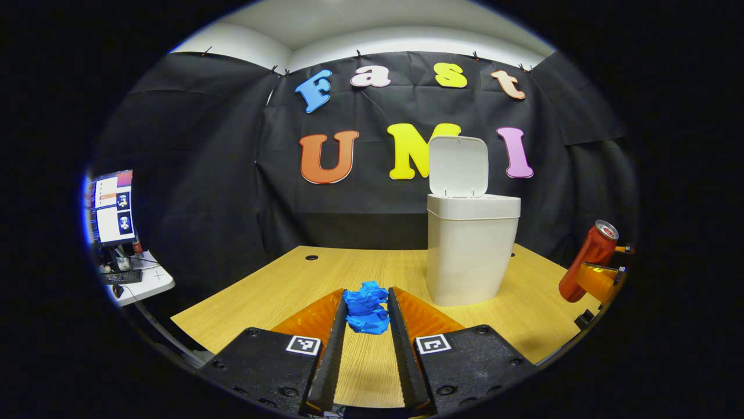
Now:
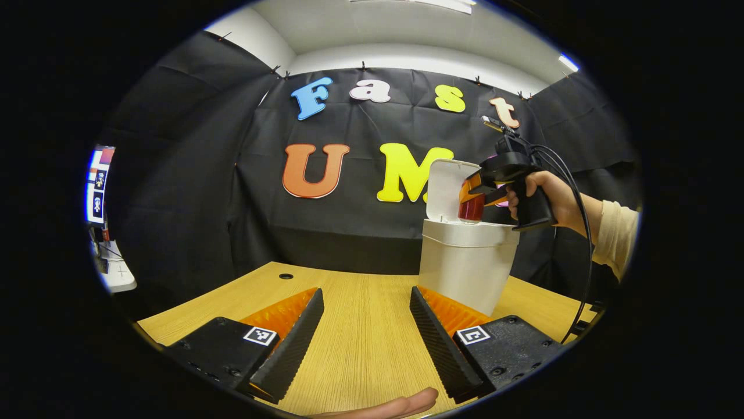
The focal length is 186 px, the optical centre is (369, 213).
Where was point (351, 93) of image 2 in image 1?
[352, 81]
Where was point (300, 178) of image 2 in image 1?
[317, 166]
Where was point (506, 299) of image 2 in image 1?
[519, 275]
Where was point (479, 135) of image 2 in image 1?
[485, 108]
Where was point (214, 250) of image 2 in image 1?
[246, 240]
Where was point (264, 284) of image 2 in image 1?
[291, 267]
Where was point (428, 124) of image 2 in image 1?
[431, 102]
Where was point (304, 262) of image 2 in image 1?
[328, 243]
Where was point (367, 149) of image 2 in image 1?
[376, 131]
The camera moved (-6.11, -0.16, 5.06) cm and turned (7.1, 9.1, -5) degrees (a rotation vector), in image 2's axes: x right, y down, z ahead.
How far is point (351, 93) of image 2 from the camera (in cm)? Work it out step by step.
Match in image 1: (352, 81)
Lens distortion: too large to triangulate
Estimated depth ≈ 83.8 cm
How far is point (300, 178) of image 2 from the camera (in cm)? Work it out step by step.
Match in image 1: (317, 166)
Lens distortion: too large to triangulate
Estimated depth ≈ 78.2 cm
